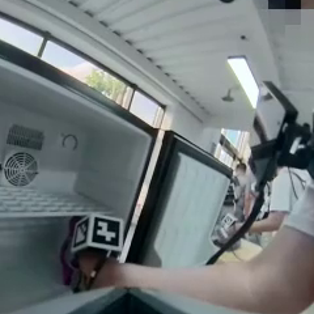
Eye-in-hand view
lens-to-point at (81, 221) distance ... 32.8 centimeters
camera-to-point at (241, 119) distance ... 399.6 centimeters
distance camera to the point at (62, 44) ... 235.2 centimeters
